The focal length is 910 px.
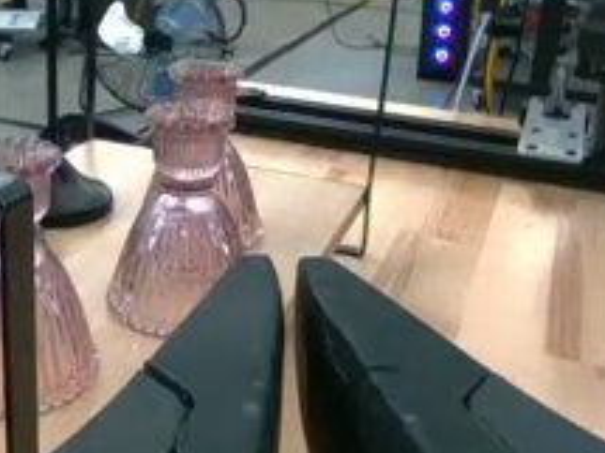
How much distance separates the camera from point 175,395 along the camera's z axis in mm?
72

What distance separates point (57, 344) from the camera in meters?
0.323

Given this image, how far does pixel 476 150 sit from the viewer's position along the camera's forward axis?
671mm

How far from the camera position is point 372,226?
0.560 metres

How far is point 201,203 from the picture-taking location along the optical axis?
40.7 centimetres

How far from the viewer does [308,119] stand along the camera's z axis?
715 millimetres

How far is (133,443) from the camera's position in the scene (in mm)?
64

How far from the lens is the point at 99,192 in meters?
0.542
